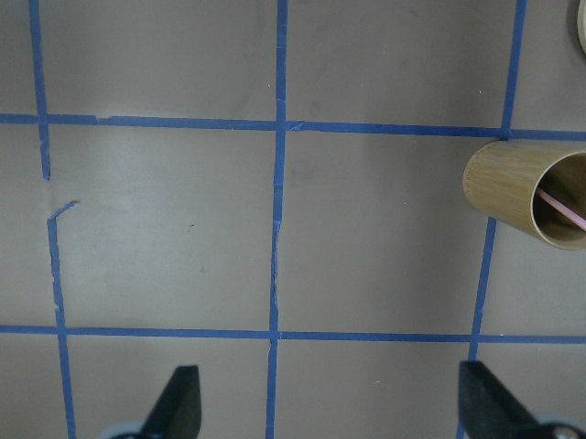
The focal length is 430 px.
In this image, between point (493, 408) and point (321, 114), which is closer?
point (493, 408)

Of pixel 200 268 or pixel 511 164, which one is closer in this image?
pixel 511 164

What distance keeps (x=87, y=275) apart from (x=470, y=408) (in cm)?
44.5

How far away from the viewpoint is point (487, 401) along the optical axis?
0.124 m

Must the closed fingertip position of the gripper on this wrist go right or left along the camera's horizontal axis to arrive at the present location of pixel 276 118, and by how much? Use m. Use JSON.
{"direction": "left", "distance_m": 0.031}

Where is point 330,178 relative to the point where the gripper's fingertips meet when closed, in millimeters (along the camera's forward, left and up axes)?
(296, -26, 101)

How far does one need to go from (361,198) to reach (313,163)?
0.064m

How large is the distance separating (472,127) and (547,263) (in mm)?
181

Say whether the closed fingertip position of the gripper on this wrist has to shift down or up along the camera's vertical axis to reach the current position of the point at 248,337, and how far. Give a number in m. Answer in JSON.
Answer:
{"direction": "down", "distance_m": 0.081}

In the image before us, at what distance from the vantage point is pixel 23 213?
1.503ft

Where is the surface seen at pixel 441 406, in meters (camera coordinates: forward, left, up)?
(0.521, -0.180, -0.229)

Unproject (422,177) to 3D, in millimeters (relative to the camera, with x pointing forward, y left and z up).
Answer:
(457, -137, 45)

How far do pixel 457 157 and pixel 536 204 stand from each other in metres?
0.089

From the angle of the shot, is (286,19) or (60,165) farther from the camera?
(60,165)

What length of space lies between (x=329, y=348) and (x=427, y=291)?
132 mm

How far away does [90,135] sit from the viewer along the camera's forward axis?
441 mm

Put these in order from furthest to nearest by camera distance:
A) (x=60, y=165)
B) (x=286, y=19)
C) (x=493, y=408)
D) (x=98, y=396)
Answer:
(x=98, y=396), (x=60, y=165), (x=286, y=19), (x=493, y=408)

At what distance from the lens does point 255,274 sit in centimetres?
47.9

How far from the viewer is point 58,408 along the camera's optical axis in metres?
0.511

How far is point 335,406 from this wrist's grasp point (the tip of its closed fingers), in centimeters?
39.8

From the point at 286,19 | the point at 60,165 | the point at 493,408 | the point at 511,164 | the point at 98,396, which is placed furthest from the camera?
the point at 98,396

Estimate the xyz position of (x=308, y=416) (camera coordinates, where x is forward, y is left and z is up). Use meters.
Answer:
(0.520, -0.016, -0.241)

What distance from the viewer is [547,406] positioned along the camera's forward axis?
52.4 cm

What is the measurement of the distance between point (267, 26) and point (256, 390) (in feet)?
1.339

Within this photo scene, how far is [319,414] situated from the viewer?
52.0 cm

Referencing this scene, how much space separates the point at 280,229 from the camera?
1.534ft

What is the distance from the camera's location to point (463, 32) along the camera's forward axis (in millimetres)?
425
